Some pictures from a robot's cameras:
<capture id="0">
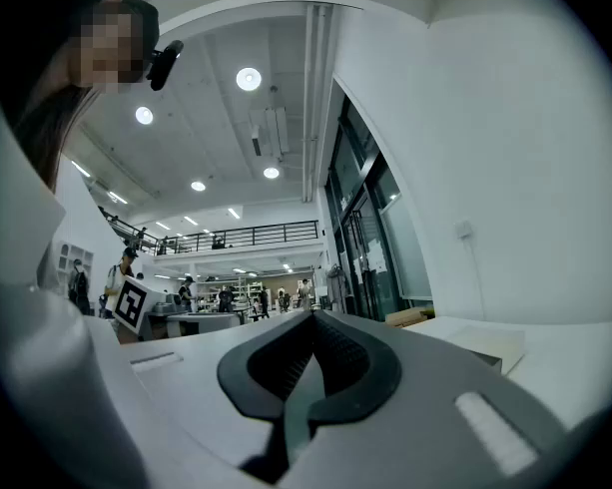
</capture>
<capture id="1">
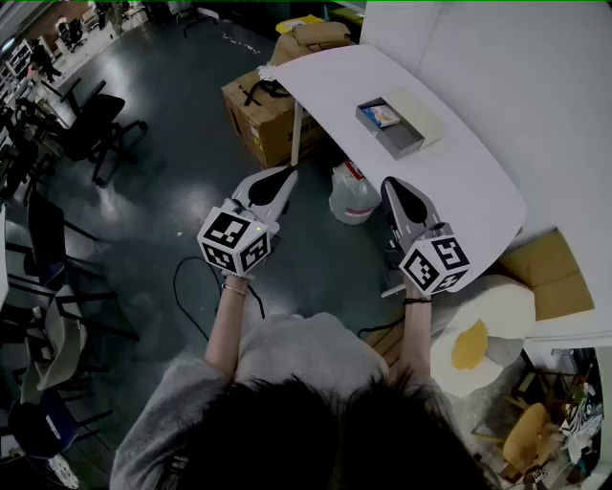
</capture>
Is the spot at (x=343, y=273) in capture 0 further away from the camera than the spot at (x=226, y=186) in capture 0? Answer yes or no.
No
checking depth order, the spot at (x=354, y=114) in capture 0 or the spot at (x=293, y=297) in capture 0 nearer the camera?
The spot at (x=354, y=114) in capture 0
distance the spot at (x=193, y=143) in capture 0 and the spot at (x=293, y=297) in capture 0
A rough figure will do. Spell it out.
Six hundred thirty-three centimetres
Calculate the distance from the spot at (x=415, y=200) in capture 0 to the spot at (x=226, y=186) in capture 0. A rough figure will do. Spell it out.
Six hundred forty-five centimetres
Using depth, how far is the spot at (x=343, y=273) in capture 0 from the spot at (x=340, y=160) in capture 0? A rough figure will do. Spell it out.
Three hundred four centimetres
